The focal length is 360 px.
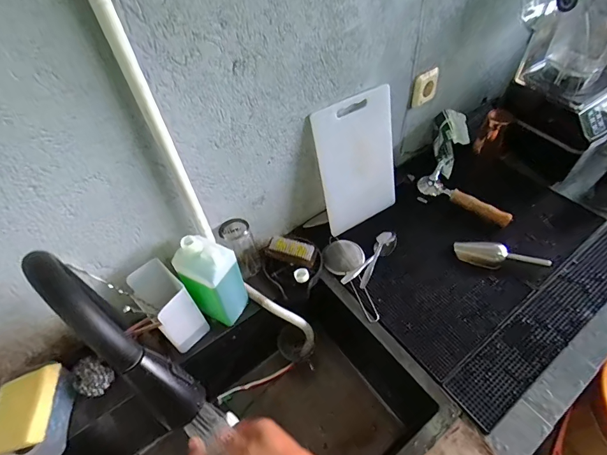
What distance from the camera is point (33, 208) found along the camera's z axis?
0.474 m

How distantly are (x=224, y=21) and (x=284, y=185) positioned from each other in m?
0.340

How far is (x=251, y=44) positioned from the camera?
516 millimetres

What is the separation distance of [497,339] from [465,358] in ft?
0.235

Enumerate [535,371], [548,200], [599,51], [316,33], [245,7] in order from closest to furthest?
[245,7], [316,33], [535,371], [599,51], [548,200]

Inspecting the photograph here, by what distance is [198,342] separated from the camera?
0.708 metres

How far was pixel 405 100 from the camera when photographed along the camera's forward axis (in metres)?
0.815

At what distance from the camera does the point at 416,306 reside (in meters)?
0.727

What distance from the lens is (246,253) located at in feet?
2.368

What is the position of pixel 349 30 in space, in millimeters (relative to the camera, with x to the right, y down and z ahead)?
(77, -327, 600)

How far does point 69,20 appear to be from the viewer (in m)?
0.381

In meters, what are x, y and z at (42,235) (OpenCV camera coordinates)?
(-0.355, 0.011, 0.503)

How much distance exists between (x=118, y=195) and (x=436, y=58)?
704mm

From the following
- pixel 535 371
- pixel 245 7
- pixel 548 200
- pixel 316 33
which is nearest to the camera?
pixel 245 7

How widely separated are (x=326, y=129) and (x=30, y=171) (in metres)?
0.470

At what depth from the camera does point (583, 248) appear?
781 mm

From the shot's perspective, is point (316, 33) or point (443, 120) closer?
point (316, 33)

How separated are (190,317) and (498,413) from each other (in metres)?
0.552

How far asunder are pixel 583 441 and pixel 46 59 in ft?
3.831

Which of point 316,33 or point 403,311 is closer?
point 316,33

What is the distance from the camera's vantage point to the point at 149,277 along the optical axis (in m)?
0.624

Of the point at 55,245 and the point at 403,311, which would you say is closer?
the point at 55,245

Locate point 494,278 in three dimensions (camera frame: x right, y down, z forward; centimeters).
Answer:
(40.5, 10.7, 75.4)
